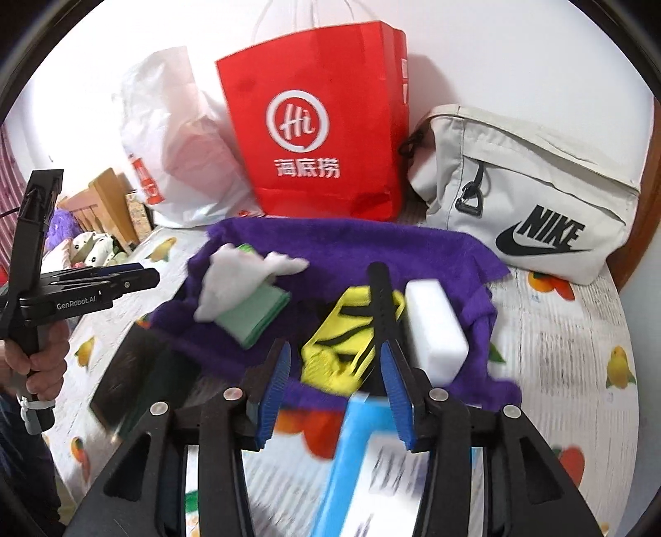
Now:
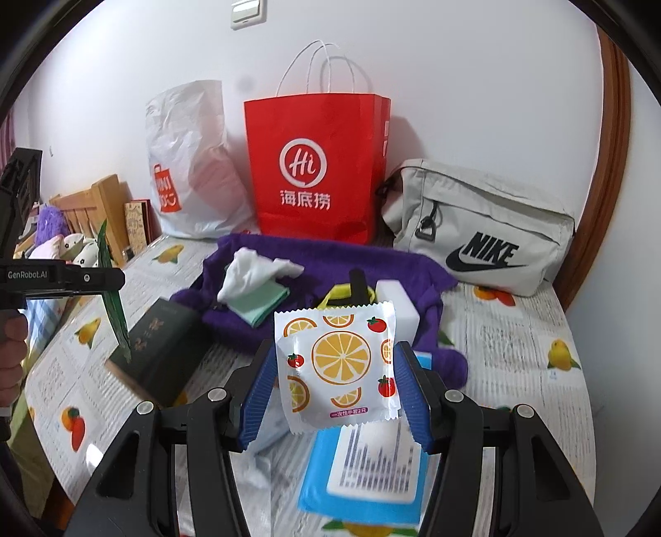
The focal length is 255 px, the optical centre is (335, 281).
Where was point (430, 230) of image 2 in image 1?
[475, 201]
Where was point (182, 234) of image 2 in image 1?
[174, 224]
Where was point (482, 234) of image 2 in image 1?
[543, 209]
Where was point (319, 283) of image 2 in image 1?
[332, 278]
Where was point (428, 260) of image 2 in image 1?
[473, 241]
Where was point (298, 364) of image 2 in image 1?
moved
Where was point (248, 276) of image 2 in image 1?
[233, 283]
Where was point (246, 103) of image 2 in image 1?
[218, 62]
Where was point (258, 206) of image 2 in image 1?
[253, 181]
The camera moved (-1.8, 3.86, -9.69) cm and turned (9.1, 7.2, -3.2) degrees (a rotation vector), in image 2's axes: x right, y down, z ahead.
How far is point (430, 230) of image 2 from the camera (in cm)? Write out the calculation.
Same point in image 1: (475, 201)
Lens distortion: too large to triangulate
Depth by eye: about 37.5 cm
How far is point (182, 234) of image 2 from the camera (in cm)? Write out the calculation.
Same point in image 1: (174, 224)
Lens distortion: too large to triangulate
Depth by eye: about 47.6 cm
